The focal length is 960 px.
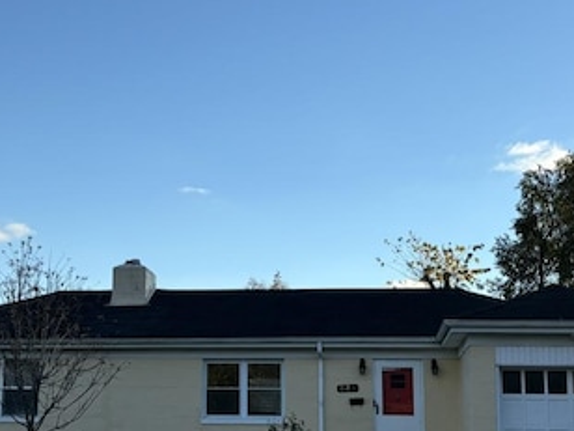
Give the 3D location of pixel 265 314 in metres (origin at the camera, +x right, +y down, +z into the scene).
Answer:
(-0.49, 2.23, 21.62)

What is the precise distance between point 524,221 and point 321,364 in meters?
14.9

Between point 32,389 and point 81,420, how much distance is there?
16.5 ft

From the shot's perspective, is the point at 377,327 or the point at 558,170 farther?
the point at 558,170

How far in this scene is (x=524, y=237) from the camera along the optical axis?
32.6 metres

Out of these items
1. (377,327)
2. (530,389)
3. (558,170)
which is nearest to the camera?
(530,389)

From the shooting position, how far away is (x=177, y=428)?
1968 cm

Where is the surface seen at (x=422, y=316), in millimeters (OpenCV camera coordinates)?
(2903, 2184, 20926)

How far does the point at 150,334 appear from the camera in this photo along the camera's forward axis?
2006 cm

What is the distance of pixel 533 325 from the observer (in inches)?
659

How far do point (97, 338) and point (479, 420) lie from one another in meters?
7.96

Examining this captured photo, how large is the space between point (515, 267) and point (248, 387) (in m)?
15.7

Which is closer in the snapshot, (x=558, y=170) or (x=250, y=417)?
(x=250, y=417)

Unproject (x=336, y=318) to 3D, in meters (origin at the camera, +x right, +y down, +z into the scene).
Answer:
(1.07, 2.25, 21.06)

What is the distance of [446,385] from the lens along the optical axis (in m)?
19.5

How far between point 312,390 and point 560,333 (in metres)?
5.30

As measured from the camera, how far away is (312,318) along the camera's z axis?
69.4ft

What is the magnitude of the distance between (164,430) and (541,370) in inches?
301

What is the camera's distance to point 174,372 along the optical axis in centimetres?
1997

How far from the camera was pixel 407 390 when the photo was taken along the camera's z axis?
19.6 metres

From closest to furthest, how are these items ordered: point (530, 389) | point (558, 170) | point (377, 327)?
point (530, 389) → point (377, 327) → point (558, 170)

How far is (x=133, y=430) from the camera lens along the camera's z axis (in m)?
19.7
